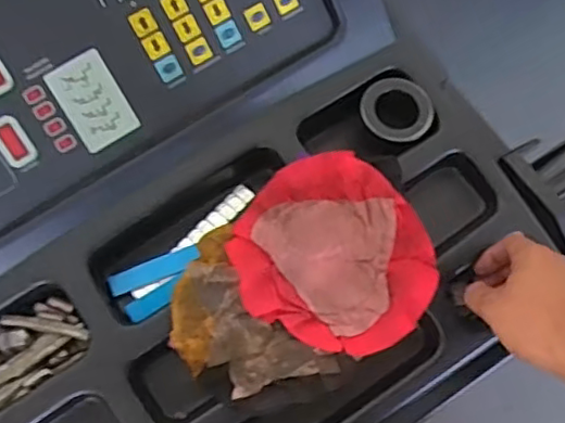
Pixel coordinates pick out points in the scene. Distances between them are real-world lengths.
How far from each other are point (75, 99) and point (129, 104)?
0.146ft

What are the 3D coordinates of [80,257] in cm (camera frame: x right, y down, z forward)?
(-16.9, 3.9, 55.9)

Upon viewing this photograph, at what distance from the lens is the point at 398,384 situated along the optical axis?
23.14 inches

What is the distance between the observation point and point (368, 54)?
0.620m

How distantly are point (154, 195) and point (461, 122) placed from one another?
29.1cm

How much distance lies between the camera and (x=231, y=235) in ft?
1.802

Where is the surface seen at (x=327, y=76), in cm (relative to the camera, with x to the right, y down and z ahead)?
(4.1, -12.3, 61.1)

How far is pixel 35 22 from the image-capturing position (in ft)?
1.691

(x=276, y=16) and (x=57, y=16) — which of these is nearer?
(x=57, y=16)

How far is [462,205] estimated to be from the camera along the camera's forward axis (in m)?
0.640

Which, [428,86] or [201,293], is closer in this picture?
[201,293]

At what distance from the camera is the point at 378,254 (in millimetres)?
563

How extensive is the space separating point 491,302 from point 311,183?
0.171 meters

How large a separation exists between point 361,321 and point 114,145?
25.2 cm

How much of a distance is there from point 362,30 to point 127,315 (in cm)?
32.7

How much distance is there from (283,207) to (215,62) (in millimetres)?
139

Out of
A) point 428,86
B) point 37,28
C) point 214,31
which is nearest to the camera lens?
point 37,28

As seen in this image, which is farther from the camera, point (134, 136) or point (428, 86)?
point (428, 86)

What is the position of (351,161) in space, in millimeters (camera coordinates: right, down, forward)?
(57, -42, 562)

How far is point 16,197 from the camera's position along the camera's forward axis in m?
0.546

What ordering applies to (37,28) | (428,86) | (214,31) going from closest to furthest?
(37,28), (214,31), (428,86)

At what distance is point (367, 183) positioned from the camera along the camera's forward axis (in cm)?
56.5

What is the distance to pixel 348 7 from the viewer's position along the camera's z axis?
0.601 m
